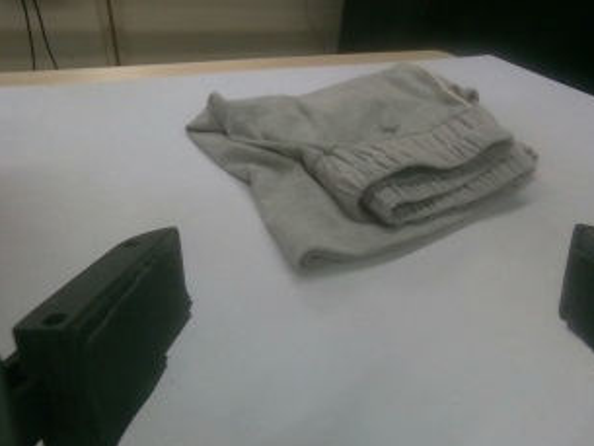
distance camera to point column 224, row 289: 0.206 m.
the garment near column 367, row 164 camera distance: 0.247 m.
point column 425, row 65 farther than point column 78, row 269 by: 0.342 m.
